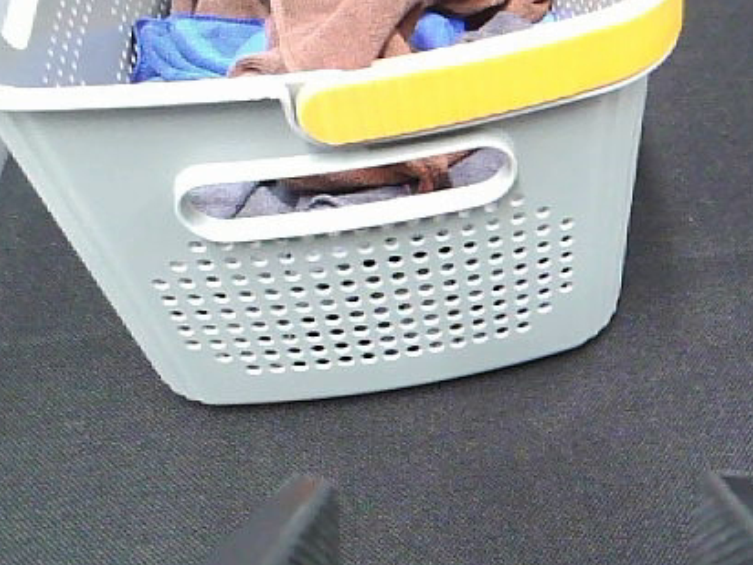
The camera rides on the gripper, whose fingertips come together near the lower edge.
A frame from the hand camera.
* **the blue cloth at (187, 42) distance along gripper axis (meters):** 0.41
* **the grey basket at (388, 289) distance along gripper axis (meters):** 0.25
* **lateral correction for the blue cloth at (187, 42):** left
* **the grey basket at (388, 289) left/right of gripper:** left
